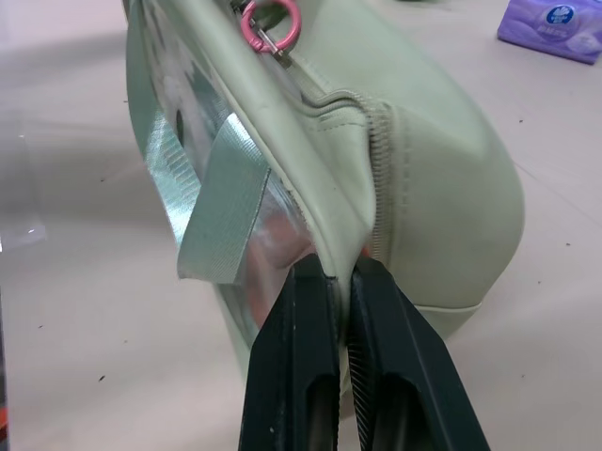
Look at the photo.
From where this photo was taken, how far away is point [238, 235]? (Unit: inches) Reply in plain English.
Point [238, 235] sits about 5.0in away.
Say the depth of point [245, 30]. (Unit: inches) Reply in plain English.
About 4.2in.
the depth at point [214, 252]? (Unit: inches) Reply in plain English.
Around 5.4in.
please estimate depth for point [237, 349]
(Unit: inches) Reply in plain English.
It's 7.9in away.
Estimate how far from the lens point [200, 214] is. (Unit: inches) Reply in plain English.
Approximately 5.0in.
What's the distance between point [214, 252] and point [238, 235]? (Unit: inches) Reply in plain English.
Just about 0.6in.
